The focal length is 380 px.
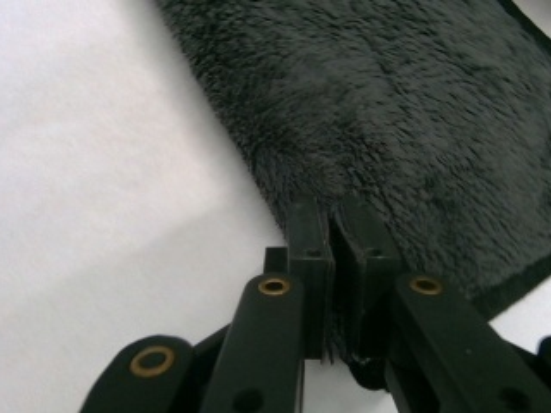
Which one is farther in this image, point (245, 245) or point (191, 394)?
point (245, 245)

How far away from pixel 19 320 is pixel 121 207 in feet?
0.13

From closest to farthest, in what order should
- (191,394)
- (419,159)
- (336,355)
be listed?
(191,394), (336,355), (419,159)

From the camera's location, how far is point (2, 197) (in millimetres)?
110

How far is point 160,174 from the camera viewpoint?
0.12 m

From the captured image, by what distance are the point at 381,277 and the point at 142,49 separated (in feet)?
0.39

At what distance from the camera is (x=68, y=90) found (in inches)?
4.93

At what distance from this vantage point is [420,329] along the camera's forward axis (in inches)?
2.35

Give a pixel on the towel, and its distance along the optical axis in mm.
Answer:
[439, 128], 127 mm

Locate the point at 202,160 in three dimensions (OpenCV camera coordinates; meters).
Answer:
(-0.024, -0.015, 0.126)

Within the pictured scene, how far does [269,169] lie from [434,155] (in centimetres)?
5.6

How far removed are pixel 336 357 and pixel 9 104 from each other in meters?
0.12

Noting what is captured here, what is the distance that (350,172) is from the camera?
0.11m

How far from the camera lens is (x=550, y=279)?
13.5cm

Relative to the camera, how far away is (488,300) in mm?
106

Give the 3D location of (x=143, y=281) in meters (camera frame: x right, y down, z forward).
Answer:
(-0.038, 0.022, 0.109)

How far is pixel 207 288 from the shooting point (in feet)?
0.37
